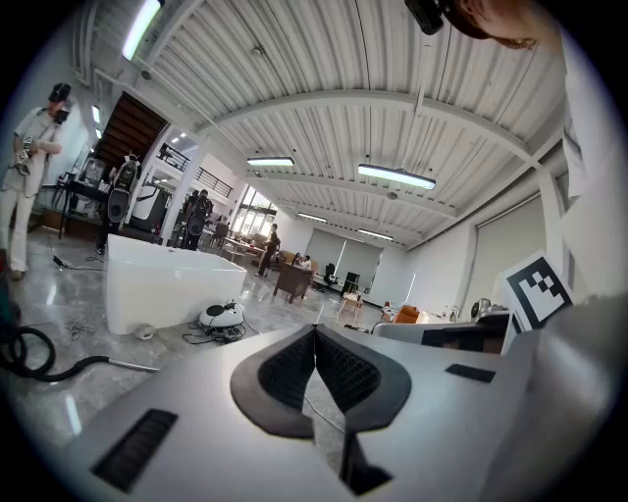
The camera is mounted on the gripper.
In the real scene, point (371, 323) and point (350, 209) are separated by 11 ft, point to point.
Along the camera's viewing axis, point (368, 301) is 16 ft out.
In this image, the depth of point (327, 196) is roughly 14 ft.
Measured from the camera, point (219, 271) is 5 ft away.
A straight line from point (327, 196) to point (219, 271) would be 12 ft long.
Taking depth into account, point (180, 317) and point (368, 301) are 17 ft apart.
From the viewpoint of this photo, point (180, 317) is 3 ft away.
